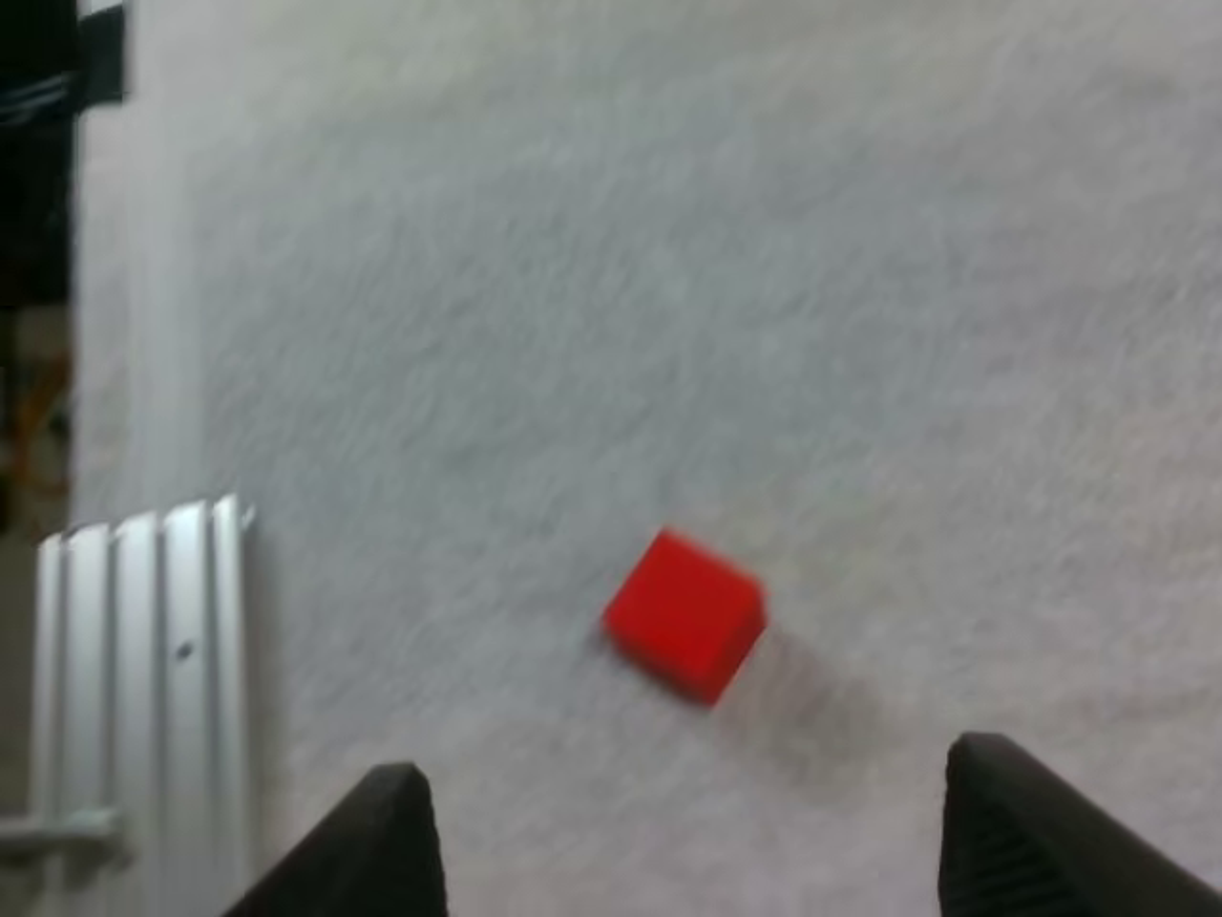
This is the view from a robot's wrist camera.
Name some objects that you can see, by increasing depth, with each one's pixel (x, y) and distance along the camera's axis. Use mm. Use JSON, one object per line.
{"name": "red cube", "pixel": [684, 614], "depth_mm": 373}
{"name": "silver aluminum profile", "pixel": [142, 788], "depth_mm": 400}

